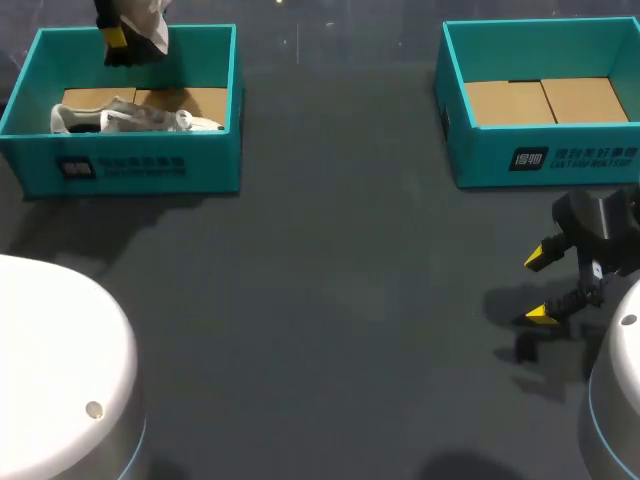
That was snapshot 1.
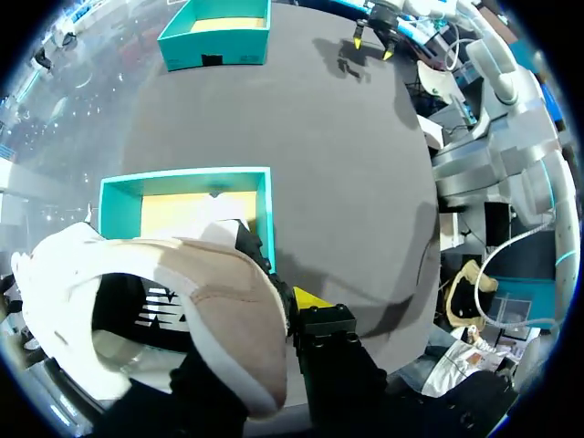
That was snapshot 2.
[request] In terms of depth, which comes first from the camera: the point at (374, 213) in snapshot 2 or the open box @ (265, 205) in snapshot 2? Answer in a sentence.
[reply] The open box @ (265, 205) in snapshot 2 is closer.
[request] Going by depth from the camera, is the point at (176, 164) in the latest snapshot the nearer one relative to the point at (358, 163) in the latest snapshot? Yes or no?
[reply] yes
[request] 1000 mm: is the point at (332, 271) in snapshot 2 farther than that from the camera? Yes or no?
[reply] no
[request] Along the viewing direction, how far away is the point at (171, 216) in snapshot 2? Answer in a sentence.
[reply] The camera is 361 mm from the point at (171, 216) in snapshot 2.
